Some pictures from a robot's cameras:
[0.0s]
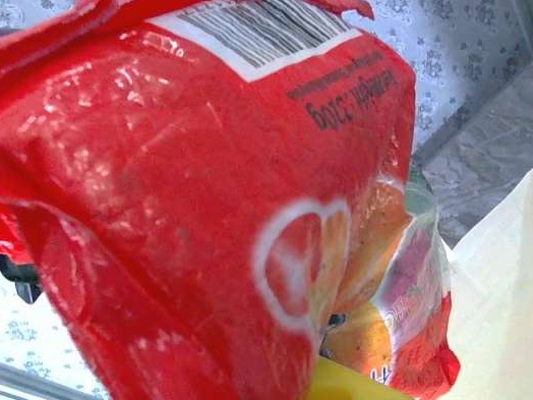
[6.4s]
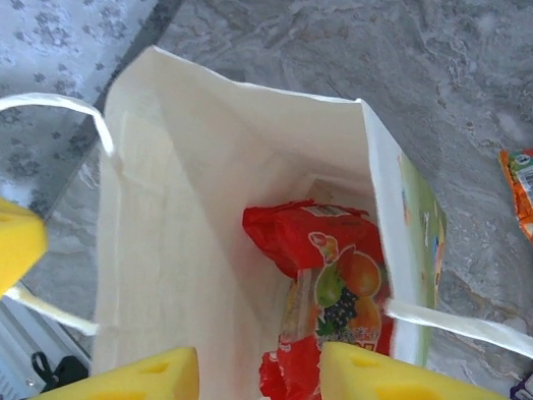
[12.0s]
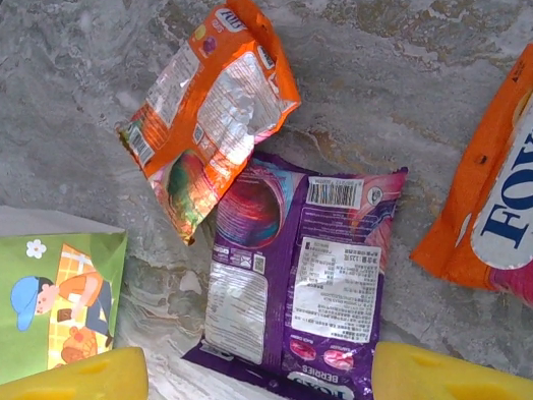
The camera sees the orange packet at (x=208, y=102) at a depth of twenty-eight centimetres.
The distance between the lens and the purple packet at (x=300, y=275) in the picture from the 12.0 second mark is twenty-five centimetres.
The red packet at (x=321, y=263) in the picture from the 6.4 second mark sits twenty-nine centimetres from the camera.
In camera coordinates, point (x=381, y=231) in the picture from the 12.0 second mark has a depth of twenty-four centimetres.
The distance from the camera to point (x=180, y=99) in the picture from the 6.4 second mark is twenty-one centimetres.
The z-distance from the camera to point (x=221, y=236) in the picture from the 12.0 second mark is twenty-eight centimetres.
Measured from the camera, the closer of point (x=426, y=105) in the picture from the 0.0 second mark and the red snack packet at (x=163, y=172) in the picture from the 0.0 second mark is the red snack packet at (x=163, y=172) in the picture from the 0.0 second mark.
